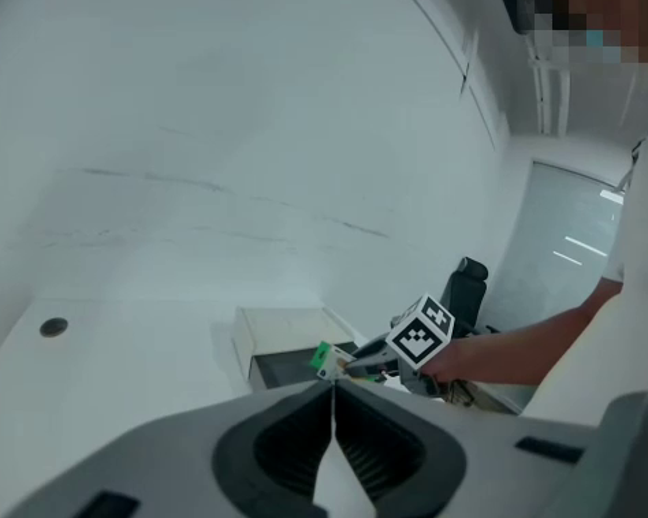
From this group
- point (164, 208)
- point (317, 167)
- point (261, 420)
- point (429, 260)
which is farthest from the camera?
point (429, 260)

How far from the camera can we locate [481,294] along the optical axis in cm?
151.6

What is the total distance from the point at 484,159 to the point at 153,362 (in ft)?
6.531

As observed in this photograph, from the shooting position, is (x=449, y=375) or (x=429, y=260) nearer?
(x=449, y=375)

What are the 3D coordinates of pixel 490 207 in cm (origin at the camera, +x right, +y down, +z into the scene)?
(150.5, -51.2, 156.5)

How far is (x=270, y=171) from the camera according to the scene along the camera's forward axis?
0.512m

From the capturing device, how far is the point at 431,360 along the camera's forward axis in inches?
10.31

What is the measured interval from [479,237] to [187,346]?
216.7 centimetres

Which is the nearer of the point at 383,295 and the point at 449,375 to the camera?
the point at 449,375

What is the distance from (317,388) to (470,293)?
6.232 feet

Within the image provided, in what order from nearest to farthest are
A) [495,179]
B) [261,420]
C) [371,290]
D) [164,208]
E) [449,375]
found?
1. [261,420]
2. [449,375]
3. [164,208]
4. [371,290]
5. [495,179]

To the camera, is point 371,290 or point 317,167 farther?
point 371,290

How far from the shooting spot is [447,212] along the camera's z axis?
112.4 cm

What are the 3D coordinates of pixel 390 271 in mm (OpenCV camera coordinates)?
(325, 57, 980)

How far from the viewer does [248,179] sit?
48.8cm

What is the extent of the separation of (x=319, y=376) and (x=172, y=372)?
27.1cm

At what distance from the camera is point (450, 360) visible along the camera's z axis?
253 mm

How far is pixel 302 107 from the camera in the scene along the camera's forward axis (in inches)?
19.50

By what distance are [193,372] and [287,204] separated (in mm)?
464

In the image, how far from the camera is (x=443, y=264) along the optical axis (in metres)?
1.338

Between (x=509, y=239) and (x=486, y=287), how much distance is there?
20.16 inches

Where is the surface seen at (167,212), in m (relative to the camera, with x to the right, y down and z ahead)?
(-0.349, -0.111, 0.401)

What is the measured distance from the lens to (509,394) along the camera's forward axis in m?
1.348
